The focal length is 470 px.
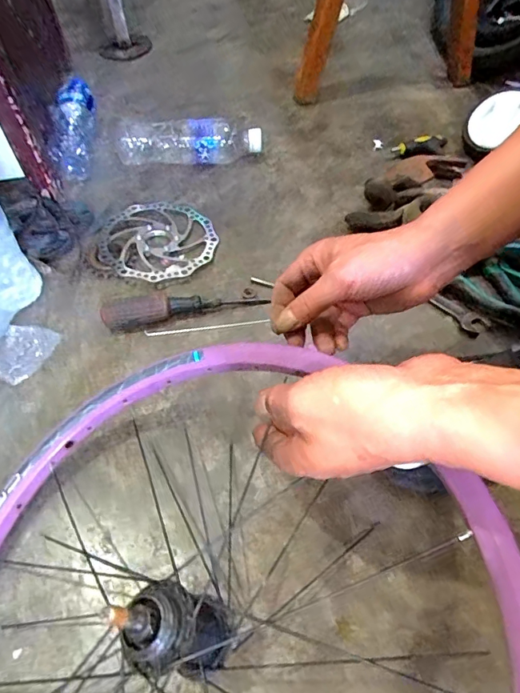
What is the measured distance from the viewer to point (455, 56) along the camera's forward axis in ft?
2.577

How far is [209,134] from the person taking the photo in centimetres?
68.0

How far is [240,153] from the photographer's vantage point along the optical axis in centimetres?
70.3

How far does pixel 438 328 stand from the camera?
53.0 cm

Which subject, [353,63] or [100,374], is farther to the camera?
[353,63]

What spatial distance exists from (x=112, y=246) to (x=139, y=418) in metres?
0.247

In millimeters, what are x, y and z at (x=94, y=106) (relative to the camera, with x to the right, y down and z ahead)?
(-274, -398, 774)

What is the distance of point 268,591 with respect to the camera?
38.3 centimetres

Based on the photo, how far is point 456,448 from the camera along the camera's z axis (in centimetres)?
20.8

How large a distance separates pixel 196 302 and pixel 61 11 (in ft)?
2.844

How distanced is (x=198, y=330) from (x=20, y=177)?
38.6cm

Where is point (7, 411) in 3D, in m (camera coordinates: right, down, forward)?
(-0.261, 0.067, 0.481)

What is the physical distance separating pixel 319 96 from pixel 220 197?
0.305 meters

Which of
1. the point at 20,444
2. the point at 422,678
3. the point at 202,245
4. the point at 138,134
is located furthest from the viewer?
the point at 138,134

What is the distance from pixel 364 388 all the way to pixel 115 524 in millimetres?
300

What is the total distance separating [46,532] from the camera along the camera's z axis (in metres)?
0.414

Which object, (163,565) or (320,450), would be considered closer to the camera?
(320,450)

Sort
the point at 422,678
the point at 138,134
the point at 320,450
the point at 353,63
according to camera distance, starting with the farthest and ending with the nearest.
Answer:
the point at 353,63
the point at 138,134
the point at 422,678
the point at 320,450

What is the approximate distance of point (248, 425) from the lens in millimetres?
469

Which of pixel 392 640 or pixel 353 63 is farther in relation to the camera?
pixel 353 63

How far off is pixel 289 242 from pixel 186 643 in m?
0.472

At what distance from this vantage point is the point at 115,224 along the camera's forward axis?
0.628 m

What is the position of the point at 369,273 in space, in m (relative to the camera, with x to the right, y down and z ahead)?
(0.083, -0.056, 0.354)
